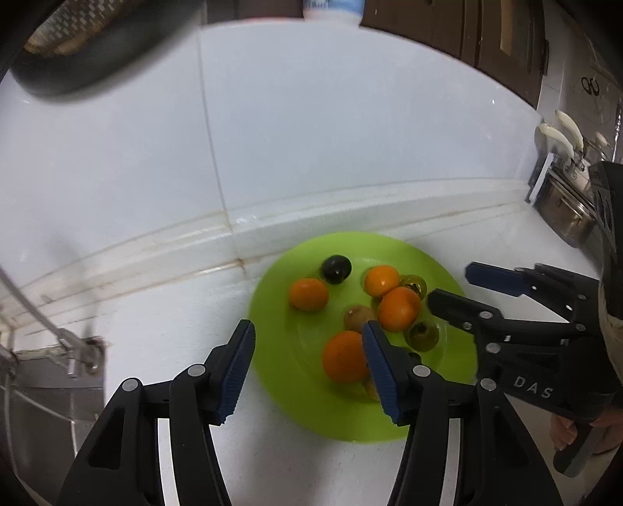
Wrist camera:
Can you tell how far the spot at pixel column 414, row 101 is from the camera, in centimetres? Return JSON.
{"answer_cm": 20.0}
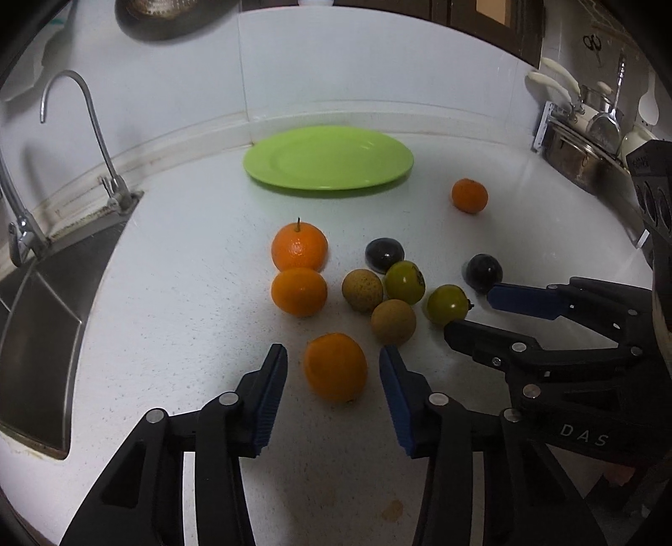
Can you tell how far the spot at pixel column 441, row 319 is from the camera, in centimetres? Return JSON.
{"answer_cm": 14.9}
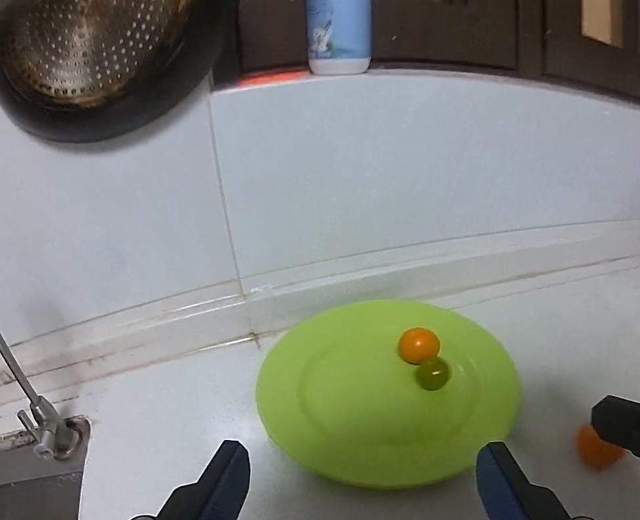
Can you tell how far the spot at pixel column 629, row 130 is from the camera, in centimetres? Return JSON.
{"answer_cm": 43.0}
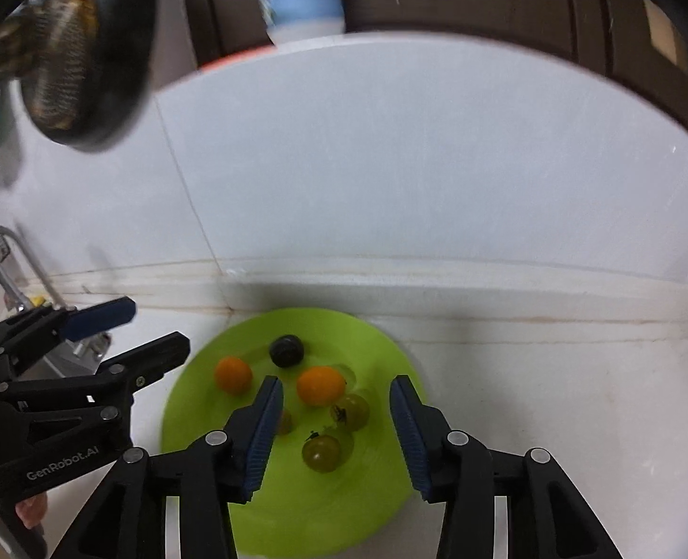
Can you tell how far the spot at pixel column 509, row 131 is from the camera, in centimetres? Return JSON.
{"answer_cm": 16.3}
